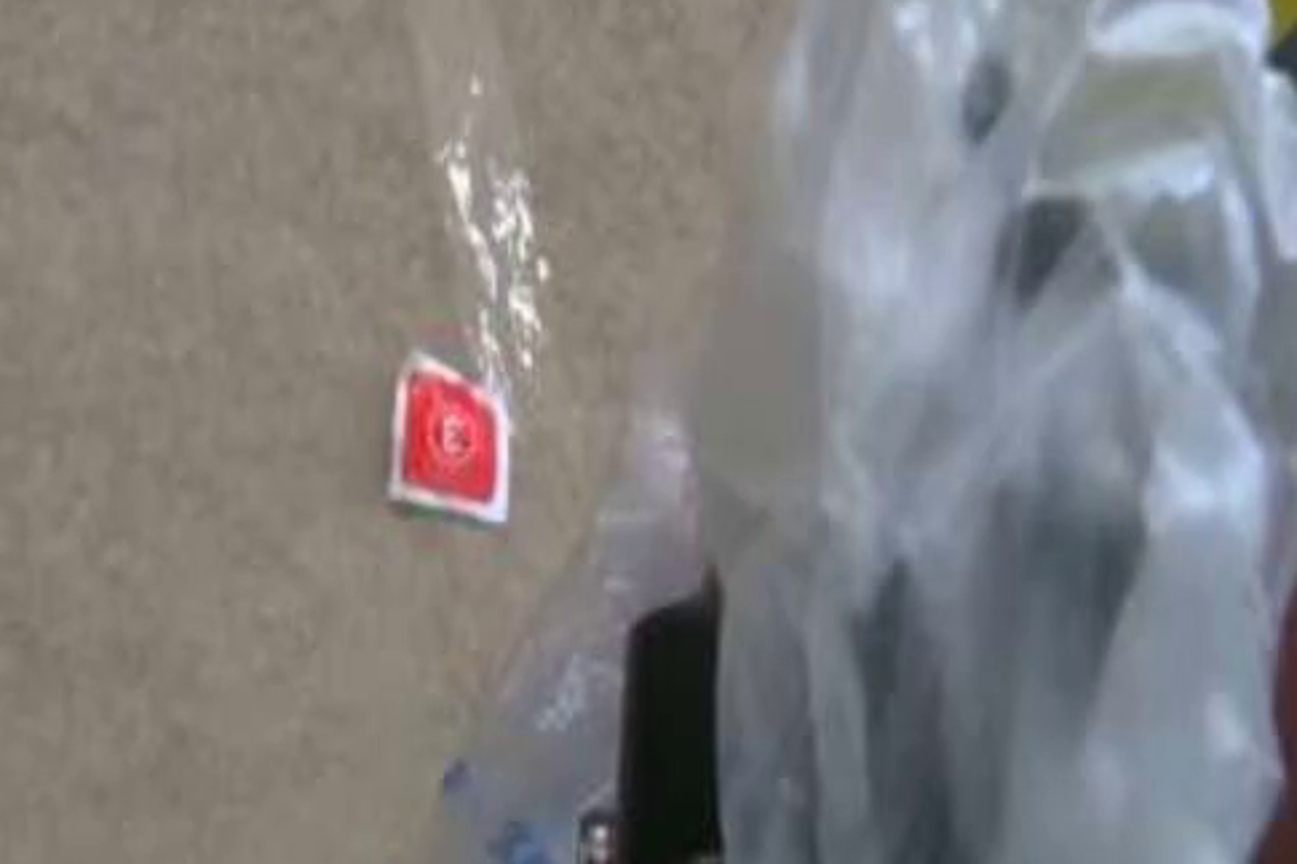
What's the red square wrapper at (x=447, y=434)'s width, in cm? 4.6 cm
